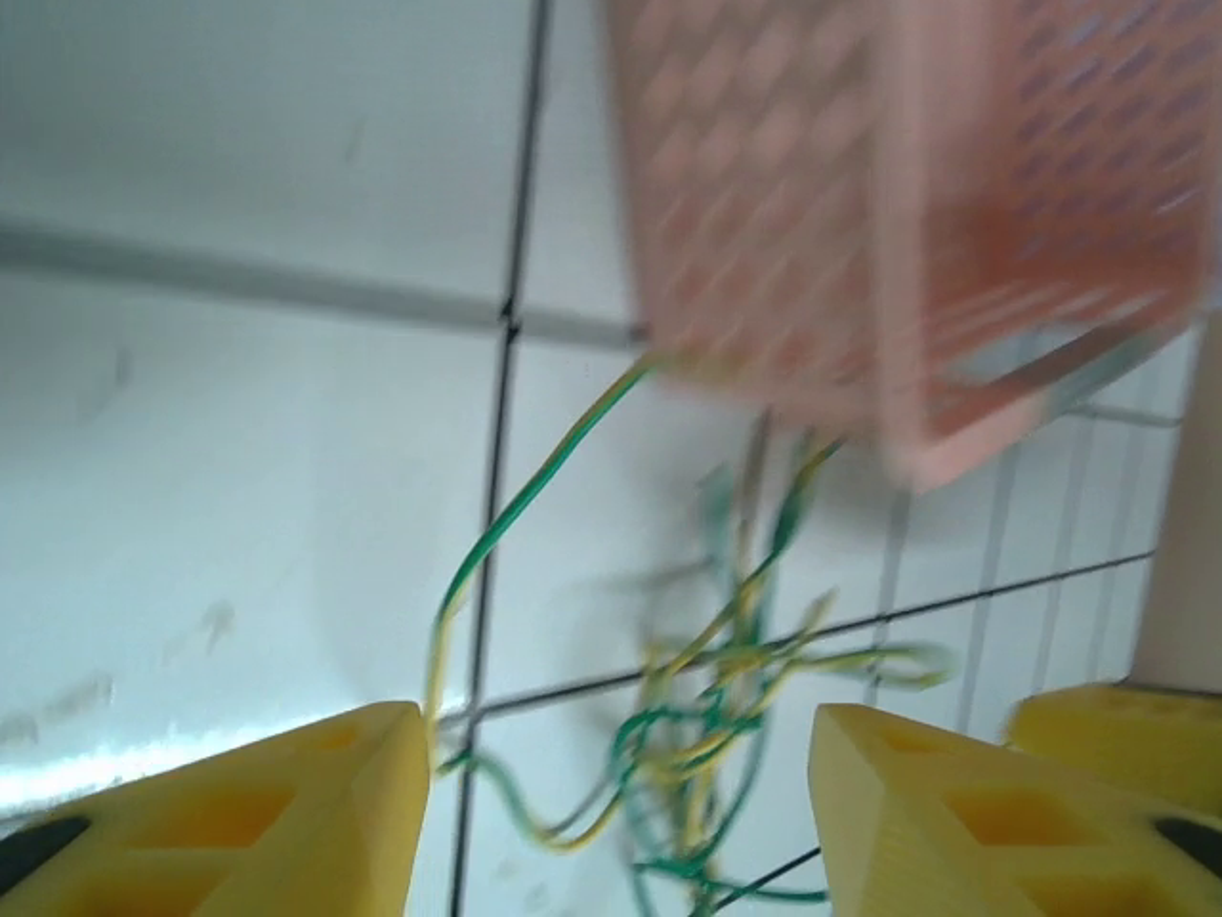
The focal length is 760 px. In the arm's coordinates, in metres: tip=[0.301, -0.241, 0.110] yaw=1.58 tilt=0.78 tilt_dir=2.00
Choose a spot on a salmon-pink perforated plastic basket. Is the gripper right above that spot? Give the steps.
Salmon-pink perforated plastic basket: at (881, 190)
Spot straight below the gripper: (325, 564)
Offset right in the image ~ 0.072 m
Offset up in the image ~ 0.074 m
Image right, in the arm's axes = (cos(yaw), sin(yaw)) = (cos(1.58), sin(1.58)) = (-0.009, 1.000)
Image up, in the arm's axes = (-sin(yaw), cos(yaw)) = (-1.000, -0.009)
Move = offset right * image right + offset up * image up = 0.072 * (-0.009, 1.000) + 0.074 * (-1.000, -0.009) = (-0.075, 0.071) m
Target = tip + move = (0.301, -0.241) + (-0.075, 0.071) = (0.226, -0.170) m
Distance to move = sqrt((-0.075)**2 + 0.071**2) = 0.103 m
Lined up (within 0.02 m)? 0.103 >= 0.02, so no
